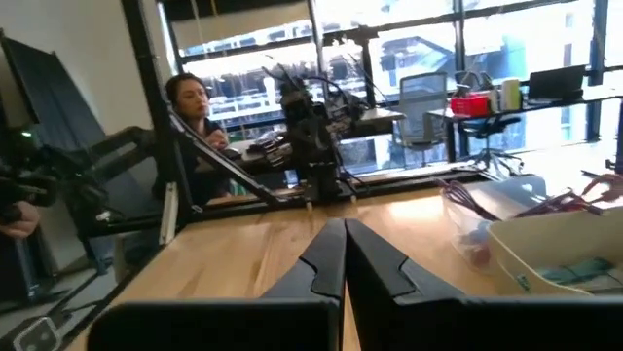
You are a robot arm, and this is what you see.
Guess how far the surface at (100, 64) is from the lens.

291 cm or so.

What's the depth to the surface at (181, 196)?

77 cm from the camera.

Which object has the greater depth, the surface at (501, 62) or the surface at (551, 72)?

The surface at (501, 62) is farther.

Distance of the surface at (554, 288) from the lens?

26 cm from the camera.

